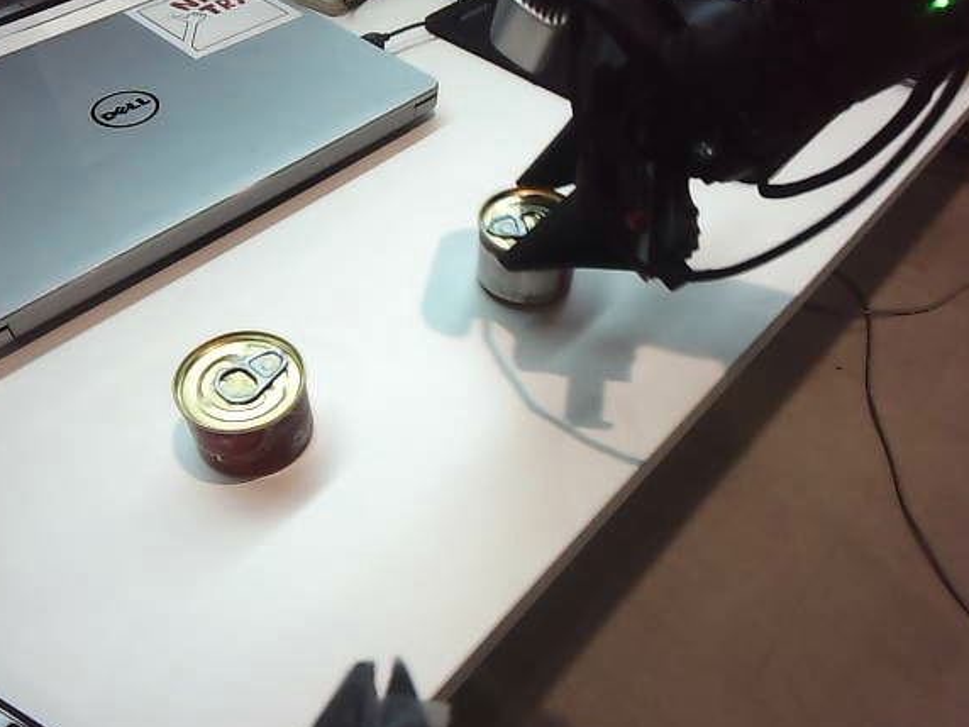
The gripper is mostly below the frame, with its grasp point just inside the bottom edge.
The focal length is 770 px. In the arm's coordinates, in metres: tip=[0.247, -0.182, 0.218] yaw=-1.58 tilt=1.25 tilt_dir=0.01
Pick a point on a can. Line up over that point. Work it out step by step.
Can: at (239, 383)
Spot straight below the gripper: below the picture
Offset right in the picture ≈ -0.087 m
Offset up in the picture ≈ 0.180 m
Picture right, in the arm's axes = (cos(yaw), sin(yaw)) = (cos(-1.58), sin(-1.58)) = (-0.009, -1.000)
Picture up, in the arm's axes = (-sin(yaw), cos(yaw)) = (1.000, -0.009)
Move = offset right × picture right + offset up × picture up = -0.087 × (-0.009, -1.000) + 0.180 × (1.000, -0.009) = (0.181, 0.085) m
Goal = tip + move = (0.247, -0.182) + (0.181, 0.085) = (0.428, -0.097) m
Distance to move = √(0.181² + 0.085²) = 0.200 m
Lined up already (within 0.02 m)? 0.200 ≥ 0.02, so no
